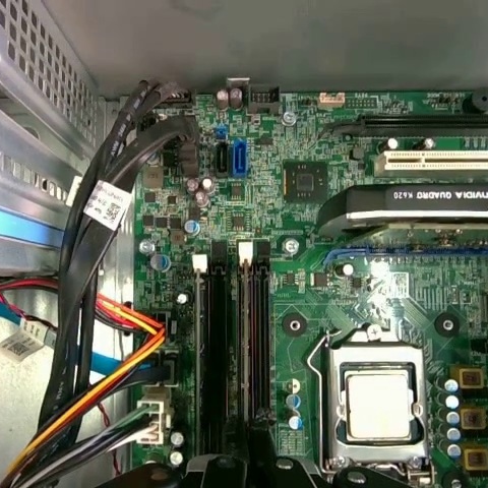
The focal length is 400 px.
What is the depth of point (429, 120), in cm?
19.7
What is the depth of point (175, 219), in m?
0.20
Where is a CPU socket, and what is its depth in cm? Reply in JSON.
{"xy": [372, 401], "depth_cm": 18.9}
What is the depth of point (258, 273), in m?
0.19
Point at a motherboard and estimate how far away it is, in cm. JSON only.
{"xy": [337, 251], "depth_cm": 18.5}
